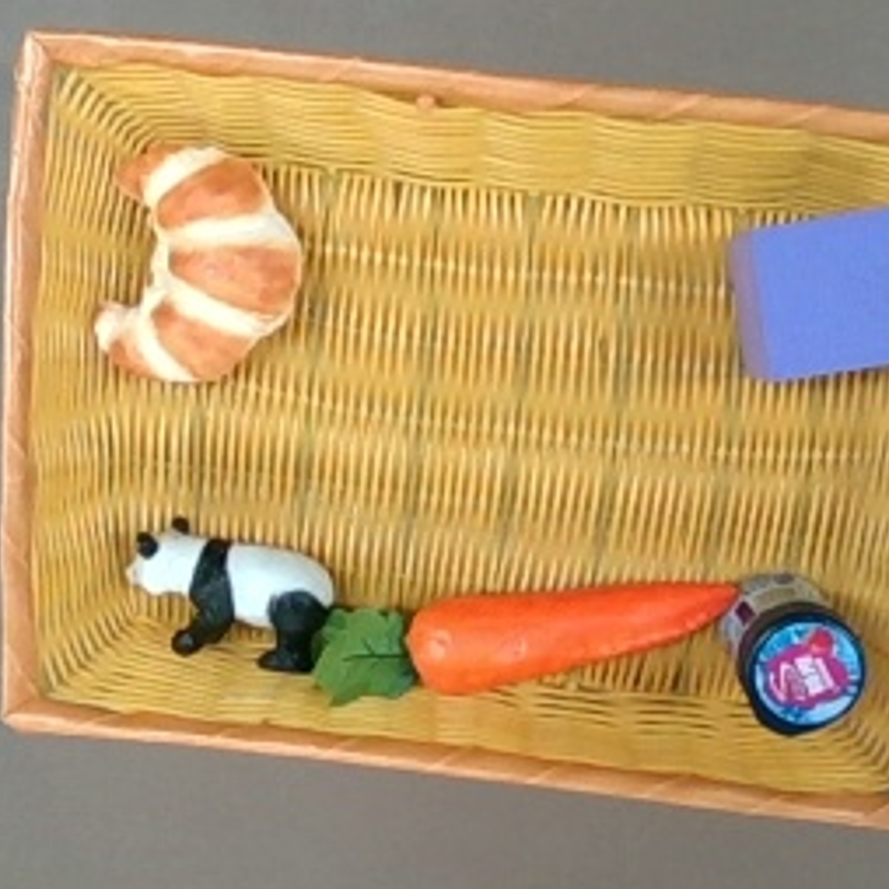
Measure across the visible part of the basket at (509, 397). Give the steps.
True span ≈ 28.1 cm
Edge pixels: (453, 772), (528, 80)
Apparent span = √((528 − 453)² + (772 − 80)²) = 696 px
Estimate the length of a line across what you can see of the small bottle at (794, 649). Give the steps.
True span ≈ 4.4 cm
Edge pixels: (740, 673), (846, 627)
Apparent span = √((846 − 740)² + (673 − 627)²) = 116 px
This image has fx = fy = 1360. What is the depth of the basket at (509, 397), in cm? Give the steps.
Distance = focal length × true span ÷ apparent span = 1360 × 28.1 ÷ 696 = 54.9 cm
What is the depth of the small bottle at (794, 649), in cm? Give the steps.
Distance = focal length × true span ÷ apparent span = 1360 × 4.4 ÷ 116 = 51.6 cm
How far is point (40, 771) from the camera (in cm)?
63.3
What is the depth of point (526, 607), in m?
0.591
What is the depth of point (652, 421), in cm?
60.0
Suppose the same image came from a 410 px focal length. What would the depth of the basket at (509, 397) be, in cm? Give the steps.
Distance = focal length × true span ÷ apparent span = 410 × 28.1 ÷ 696 = 16.6 cm
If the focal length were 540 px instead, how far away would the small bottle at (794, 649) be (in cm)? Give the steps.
Distance = focal length × true span ÷ apparent span = 540 × 4.4 ÷ 116 = 20.5 cm
